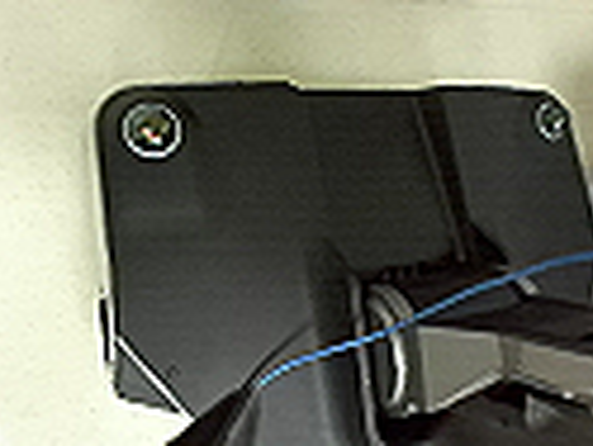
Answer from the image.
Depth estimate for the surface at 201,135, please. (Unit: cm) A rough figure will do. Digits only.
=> 46
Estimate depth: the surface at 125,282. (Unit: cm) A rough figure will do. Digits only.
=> 42
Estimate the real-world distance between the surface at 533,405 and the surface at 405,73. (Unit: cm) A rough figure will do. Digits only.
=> 73
